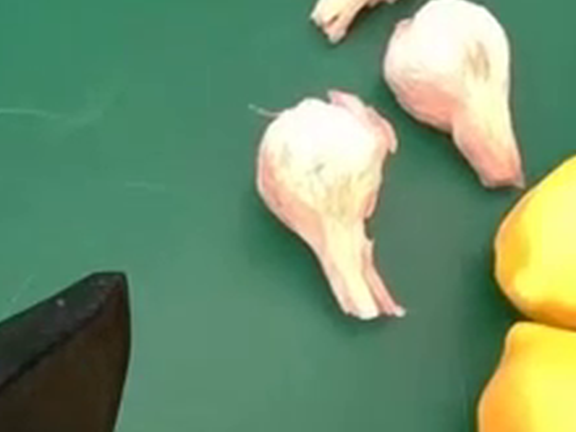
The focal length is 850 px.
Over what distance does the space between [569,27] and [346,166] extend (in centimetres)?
15.4

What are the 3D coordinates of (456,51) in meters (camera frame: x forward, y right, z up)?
(0.287, 0.058, 0.057)

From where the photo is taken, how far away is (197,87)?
0.959ft

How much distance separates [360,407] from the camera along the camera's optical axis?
0.830 feet

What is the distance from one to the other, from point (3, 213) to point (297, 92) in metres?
0.108

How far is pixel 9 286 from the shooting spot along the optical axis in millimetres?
248

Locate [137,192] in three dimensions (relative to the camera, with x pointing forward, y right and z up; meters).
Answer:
(0.270, -0.048, 0.008)

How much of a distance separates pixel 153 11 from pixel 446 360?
0.158 meters

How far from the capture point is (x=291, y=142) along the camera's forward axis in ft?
0.809

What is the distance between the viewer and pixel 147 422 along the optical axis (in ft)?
0.783

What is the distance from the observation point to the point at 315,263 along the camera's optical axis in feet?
0.890

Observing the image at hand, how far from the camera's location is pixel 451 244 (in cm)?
28.5

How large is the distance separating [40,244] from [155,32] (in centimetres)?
9.0

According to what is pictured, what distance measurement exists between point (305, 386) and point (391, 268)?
5.0cm

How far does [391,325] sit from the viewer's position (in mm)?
267

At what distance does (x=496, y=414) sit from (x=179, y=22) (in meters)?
0.172

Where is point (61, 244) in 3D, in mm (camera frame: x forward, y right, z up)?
(257, -68, -8)

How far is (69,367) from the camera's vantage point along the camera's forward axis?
93 mm
